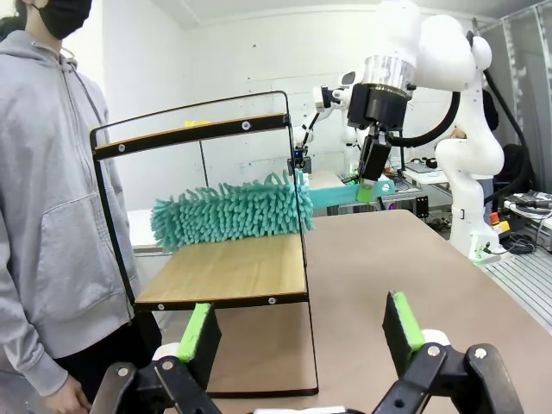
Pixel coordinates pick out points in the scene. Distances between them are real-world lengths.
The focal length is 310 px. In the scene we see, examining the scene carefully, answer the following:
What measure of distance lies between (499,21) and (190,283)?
4.268 meters

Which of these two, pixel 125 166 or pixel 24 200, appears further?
pixel 125 166

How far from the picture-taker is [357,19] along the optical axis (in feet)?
10.219

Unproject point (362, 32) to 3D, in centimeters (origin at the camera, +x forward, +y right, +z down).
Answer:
(315.8, 101.1, -210.4)

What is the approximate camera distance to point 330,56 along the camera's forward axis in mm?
3250

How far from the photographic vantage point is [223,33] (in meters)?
3.171

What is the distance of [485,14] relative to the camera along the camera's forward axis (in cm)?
281.9

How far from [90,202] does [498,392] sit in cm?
61.8

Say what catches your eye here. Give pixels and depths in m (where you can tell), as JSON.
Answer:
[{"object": "duster", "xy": [228, 211]}, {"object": "grey hoodie", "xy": [52, 216], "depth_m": 0.430}]

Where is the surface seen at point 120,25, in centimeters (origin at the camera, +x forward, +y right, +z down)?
(181.2, -114.8, -137.2)

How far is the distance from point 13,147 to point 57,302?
267mm

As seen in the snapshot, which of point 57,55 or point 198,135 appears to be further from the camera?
point 57,55

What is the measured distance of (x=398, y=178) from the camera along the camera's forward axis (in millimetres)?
2234

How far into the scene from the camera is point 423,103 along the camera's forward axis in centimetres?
333.3

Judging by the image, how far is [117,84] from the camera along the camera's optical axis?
185.4 centimetres

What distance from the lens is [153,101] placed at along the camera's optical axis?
247.1 cm

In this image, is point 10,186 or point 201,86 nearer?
point 10,186

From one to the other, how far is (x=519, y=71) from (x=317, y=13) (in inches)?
96.46
